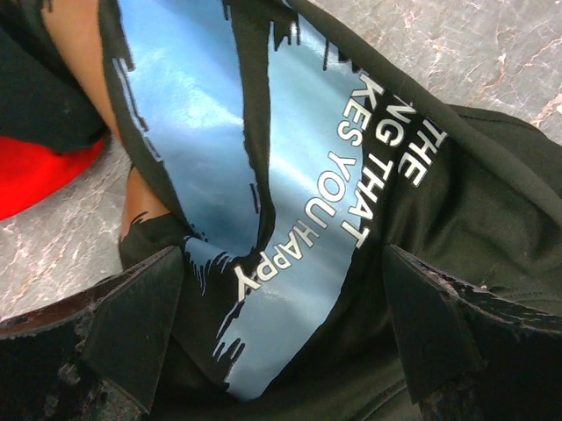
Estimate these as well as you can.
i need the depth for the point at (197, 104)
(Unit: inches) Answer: About 5.5 in.
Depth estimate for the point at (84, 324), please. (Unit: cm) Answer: About 7.6 cm.
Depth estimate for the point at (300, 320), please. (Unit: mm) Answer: About 143 mm.
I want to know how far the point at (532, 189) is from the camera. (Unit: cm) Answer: About 13.6 cm.
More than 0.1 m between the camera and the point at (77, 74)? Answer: Yes.
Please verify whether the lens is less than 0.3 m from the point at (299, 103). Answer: Yes.
